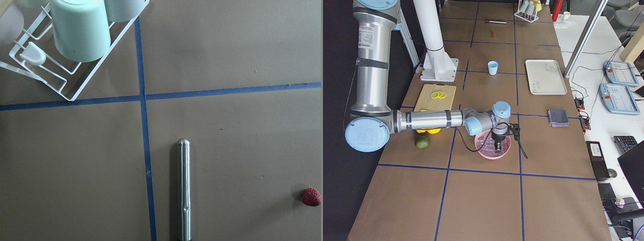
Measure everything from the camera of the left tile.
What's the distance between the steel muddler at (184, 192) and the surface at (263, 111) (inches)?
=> About 8.0 inches.
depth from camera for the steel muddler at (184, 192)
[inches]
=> About 15.7 inches.
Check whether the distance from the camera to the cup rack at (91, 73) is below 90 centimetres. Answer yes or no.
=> Yes.
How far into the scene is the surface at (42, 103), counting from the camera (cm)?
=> About 40.4 centimetres.
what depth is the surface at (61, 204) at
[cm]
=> About 40.6 centimetres.
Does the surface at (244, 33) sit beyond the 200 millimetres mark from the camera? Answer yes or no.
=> Yes.
